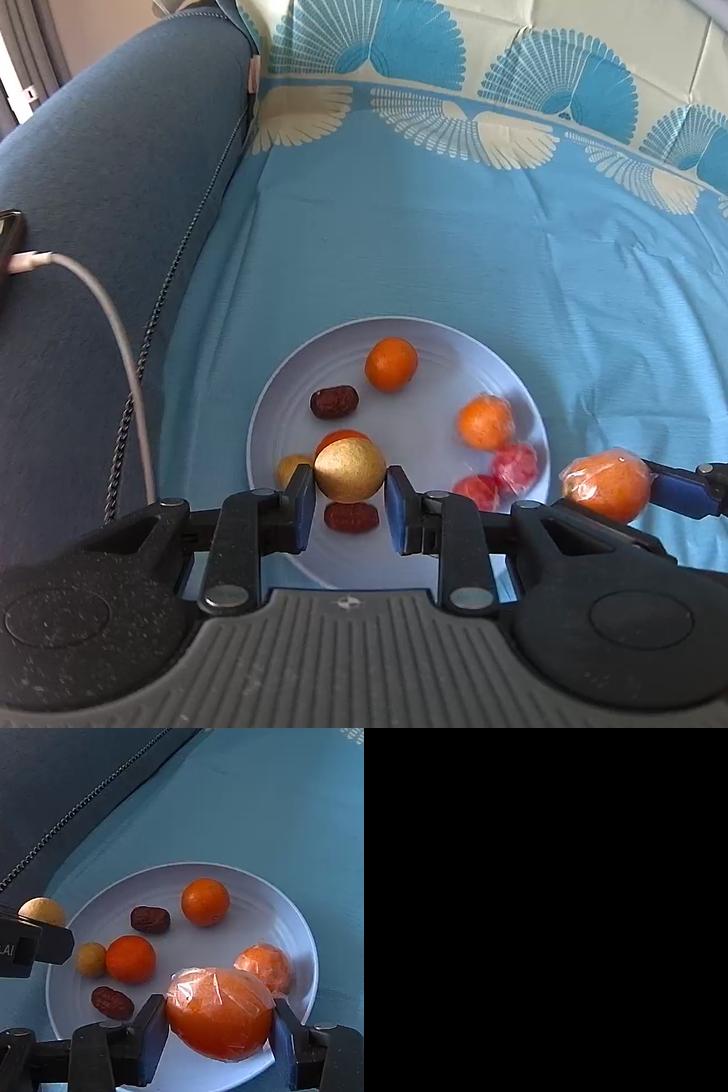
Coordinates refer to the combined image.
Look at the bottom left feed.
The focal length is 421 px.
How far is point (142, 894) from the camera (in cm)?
35.5
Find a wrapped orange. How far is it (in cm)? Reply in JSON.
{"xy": [220, 1013], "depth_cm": 12.7}
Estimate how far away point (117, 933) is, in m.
0.339
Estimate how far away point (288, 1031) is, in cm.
10.5
